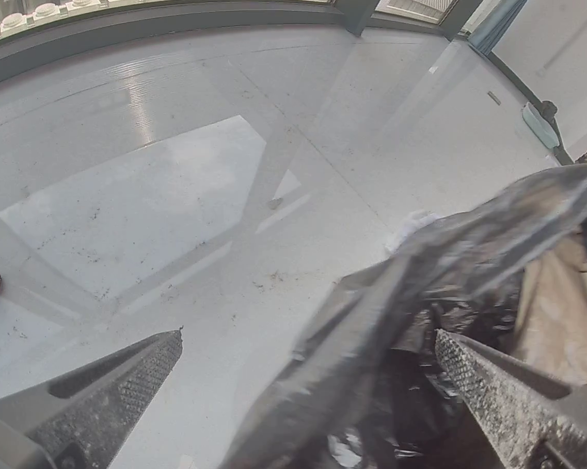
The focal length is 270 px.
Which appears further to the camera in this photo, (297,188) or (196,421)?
(297,188)

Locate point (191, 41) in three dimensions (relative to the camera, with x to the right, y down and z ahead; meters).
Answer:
(-0.257, -0.473, 0.543)

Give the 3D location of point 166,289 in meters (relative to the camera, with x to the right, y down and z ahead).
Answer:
(-0.167, 0.075, 0.337)

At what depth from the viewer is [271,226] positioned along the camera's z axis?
1.399ft

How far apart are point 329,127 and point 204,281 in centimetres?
42.4

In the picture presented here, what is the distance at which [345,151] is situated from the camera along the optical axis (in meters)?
0.558

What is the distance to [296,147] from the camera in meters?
0.513

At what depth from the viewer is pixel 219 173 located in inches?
16.82

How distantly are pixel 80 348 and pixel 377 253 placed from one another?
470 millimetres

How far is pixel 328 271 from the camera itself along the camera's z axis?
0.429 metres

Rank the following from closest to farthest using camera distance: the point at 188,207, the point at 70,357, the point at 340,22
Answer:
the point at 70,357 → the point at 188,207 → the point at 340,22

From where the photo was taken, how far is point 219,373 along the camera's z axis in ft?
1.015

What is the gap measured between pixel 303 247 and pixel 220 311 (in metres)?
0.161

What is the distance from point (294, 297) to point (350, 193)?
235 millimetres

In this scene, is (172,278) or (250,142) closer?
(172,278)

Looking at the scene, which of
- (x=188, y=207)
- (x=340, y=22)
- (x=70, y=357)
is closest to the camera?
(x=70, y=357)

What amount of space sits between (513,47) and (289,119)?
2958 mm

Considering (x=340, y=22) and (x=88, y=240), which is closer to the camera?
(x=88, y=240)

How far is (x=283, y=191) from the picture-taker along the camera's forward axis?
45.9 cm

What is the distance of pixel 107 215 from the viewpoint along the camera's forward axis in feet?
1.114

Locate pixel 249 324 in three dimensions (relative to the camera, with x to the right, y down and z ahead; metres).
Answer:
(-0.060, 0.123, 0.357)

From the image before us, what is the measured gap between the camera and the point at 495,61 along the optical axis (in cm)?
197.1

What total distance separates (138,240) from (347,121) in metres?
0.516
